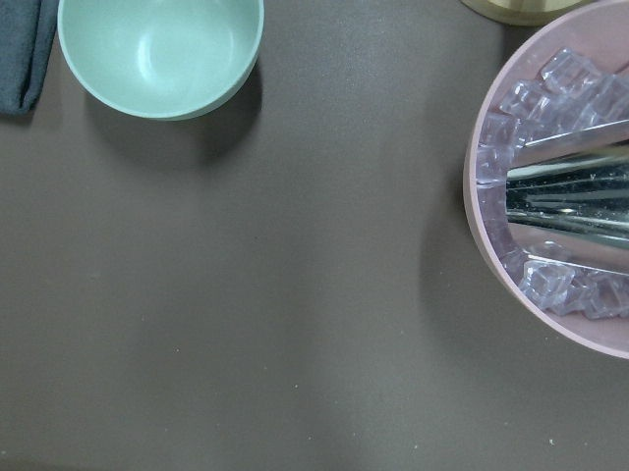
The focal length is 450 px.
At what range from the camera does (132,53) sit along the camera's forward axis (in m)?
0.339

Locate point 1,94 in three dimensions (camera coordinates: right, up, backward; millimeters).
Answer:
(-235, 104, -338)

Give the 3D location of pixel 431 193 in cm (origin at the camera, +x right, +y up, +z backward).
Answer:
(8.7, 3.0, -34.2)

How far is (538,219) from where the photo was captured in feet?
0.823

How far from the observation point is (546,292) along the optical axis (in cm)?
27.0

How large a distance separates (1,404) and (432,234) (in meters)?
0.350

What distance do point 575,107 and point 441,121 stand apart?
0.300 feet

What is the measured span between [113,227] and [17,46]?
6.11 inches

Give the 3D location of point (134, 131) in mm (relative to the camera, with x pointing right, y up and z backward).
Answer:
(-140, 79, -350)

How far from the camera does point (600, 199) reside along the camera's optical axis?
0.790 ft

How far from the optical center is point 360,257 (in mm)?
341

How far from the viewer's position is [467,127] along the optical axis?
1.128 ft

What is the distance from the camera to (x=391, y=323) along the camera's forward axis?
1.109 ft

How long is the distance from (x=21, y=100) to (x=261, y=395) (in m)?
0.286

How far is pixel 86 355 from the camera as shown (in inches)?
13.47

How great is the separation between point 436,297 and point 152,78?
0.885 ft

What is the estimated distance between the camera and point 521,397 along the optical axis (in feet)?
1.093

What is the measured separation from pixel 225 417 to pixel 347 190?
0.192 m
